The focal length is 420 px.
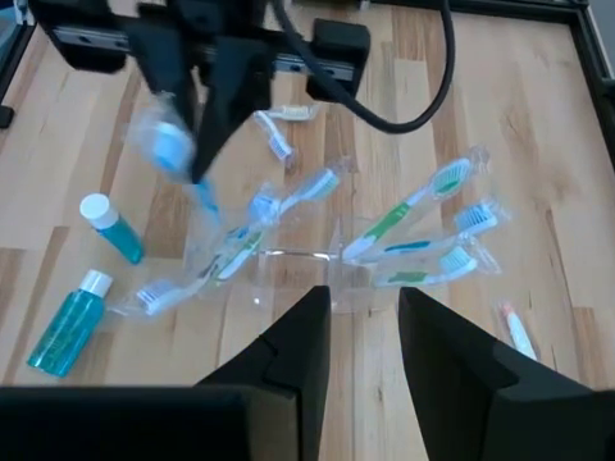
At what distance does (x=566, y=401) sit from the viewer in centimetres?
4.2

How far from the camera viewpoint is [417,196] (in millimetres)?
304

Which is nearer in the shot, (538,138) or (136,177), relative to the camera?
(136,177)

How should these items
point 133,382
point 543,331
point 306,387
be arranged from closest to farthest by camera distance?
point 306,387 → point 133,382 → point 543,331

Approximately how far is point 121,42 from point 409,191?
1.027ft

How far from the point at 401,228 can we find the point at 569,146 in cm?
31.7

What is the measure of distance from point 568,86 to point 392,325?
42.0 centimetres

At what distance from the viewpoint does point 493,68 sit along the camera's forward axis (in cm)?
54.5

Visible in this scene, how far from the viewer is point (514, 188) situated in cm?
46.8

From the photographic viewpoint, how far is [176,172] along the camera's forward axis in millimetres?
204

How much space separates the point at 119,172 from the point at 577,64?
60.8 cm

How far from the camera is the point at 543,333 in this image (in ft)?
1.311

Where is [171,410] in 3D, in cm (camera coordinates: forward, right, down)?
(3.6, -1.2, 1.5)

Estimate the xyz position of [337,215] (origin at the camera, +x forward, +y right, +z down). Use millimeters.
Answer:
(439, 32, -16)

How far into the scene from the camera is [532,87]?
0.535m

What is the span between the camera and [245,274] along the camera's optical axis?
407mm

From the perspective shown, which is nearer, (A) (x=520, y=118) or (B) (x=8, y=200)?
(B) (x=8, y=200)
